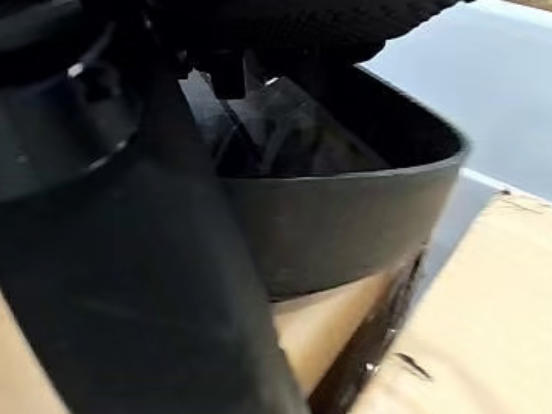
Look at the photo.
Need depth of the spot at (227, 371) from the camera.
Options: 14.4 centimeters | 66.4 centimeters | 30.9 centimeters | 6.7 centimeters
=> 6.7 centimeters
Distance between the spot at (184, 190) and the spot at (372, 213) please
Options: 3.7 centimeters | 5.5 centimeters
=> 5.5 centimeters
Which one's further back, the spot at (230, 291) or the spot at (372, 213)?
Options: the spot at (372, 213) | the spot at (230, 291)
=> the spot at (372, 213)
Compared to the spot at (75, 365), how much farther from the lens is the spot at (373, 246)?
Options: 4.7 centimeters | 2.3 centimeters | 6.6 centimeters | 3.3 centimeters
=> 4.7 centimeters
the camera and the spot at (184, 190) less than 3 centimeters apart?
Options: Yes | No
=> No
